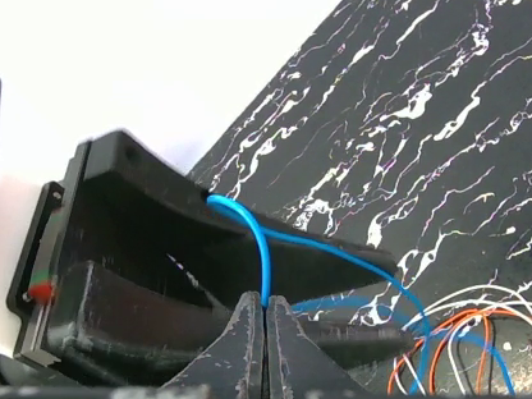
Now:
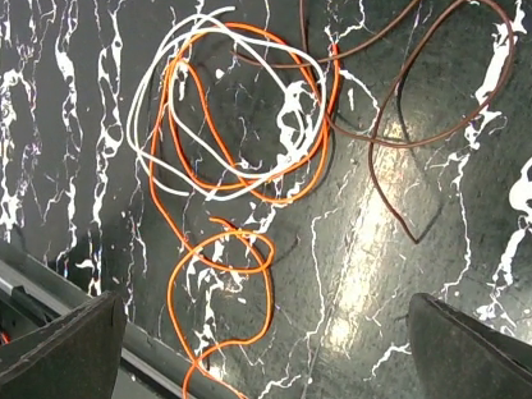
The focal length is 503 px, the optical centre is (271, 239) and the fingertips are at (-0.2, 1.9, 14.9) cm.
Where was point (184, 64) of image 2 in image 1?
[481, 316]
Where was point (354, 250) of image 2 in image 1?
out of view
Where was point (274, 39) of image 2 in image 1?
out of view
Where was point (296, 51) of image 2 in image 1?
out of view
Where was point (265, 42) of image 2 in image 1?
out of view
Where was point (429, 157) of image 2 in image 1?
out of view
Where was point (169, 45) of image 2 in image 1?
[476, 293]
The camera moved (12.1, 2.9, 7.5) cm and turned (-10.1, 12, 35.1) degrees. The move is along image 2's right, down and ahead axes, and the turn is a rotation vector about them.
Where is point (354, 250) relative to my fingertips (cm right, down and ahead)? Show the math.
Match in image 1: out of view, so can't triangulate
Estimated depth ≈ 27.2 cm
Right of the camera = (x − centre x) × depth ÷ focal length = (354 − 271) × 27.2 ÷ 503 = 4.5 cm
Down from the camera = (y − centre y) × depth ÷ focal length = (250 − 239) × 27.2 ÷ 503 = 0.6 cm
Offset = (right, down, depth) − fingertips = (4.5, 0.6, 27.2) − (-0.2, 1.9, 14.9) = (4.7, -1.3, 12.3) cm
Is that point where the fingertips would close? no
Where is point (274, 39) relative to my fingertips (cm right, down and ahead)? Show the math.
Match in image 1: out of view, so can't triangulate
Estimated depth ≈ 27.6 cm
Right of the camera = (x − centre x) × depth ÷ focal length = (274 − 271) × 27.6 ÷ 503 = 0.2 cm
Down from the camera = (y − centre y) × depth ÷ focal length = (39 − 239) × 27.6 ÷ 503 = -11.0 cm
Offset = (right, down, depth) − fingertips = (0.2, -11.0, 27.6) − (-0.2, 1.9, 14.9) = (0.4, -12.9, 12.7) cm
Is that point where the fingertips would close? no
